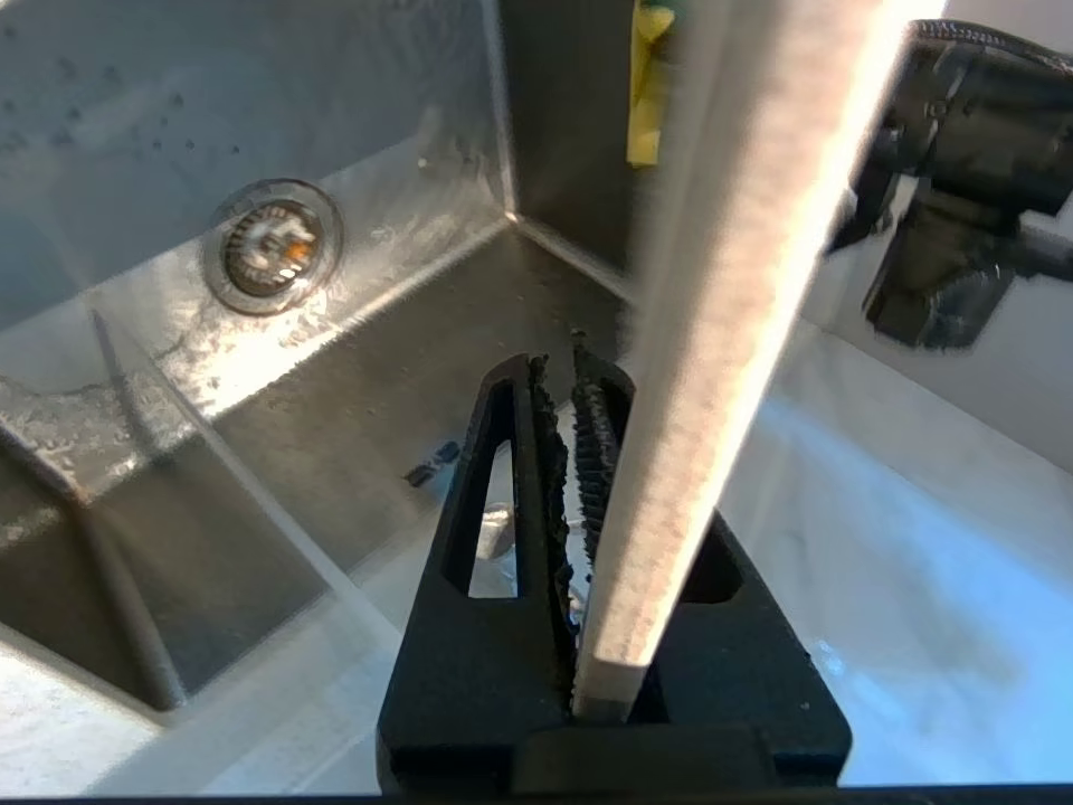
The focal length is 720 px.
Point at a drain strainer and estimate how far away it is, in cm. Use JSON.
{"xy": [273, 238], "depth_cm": 57.1}
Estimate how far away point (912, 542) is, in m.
0.654
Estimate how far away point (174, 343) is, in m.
0.565
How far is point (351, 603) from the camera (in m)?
0.542
